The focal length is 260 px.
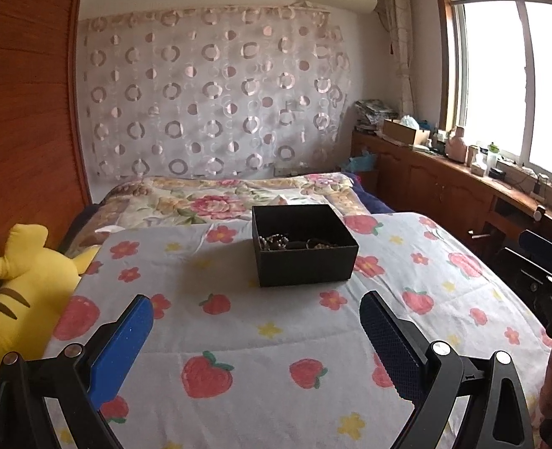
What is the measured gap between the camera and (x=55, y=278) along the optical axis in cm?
43.4

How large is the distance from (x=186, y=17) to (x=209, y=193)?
1503 millimetres

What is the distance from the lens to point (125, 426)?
0.457ft

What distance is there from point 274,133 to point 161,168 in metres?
1.000

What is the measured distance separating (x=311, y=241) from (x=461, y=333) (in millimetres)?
254

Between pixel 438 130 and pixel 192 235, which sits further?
pixel 438 130

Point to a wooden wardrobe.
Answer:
[6, 126]

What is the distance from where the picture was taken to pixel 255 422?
167 mm

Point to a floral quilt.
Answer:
[216,198]

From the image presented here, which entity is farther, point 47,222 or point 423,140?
point 423,140

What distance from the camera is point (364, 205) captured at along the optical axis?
48.94 inches

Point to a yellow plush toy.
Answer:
(19, 294)

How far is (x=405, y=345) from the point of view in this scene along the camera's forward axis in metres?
0.073

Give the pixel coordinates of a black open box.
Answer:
(305,246)

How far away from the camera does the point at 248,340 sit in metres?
0.247

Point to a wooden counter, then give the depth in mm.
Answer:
(467,185), 1149 mm

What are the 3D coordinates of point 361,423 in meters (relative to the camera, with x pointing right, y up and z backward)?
(0.077, -0.169, -0.164)

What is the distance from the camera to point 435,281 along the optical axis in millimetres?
332

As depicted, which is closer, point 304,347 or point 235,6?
point 304,347

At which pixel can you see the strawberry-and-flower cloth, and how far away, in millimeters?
(258,357), 229 millimeters

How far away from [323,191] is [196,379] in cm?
123.8

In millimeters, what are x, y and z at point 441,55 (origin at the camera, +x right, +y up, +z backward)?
(1357, 1328, -1411)

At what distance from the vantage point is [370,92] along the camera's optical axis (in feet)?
6.921
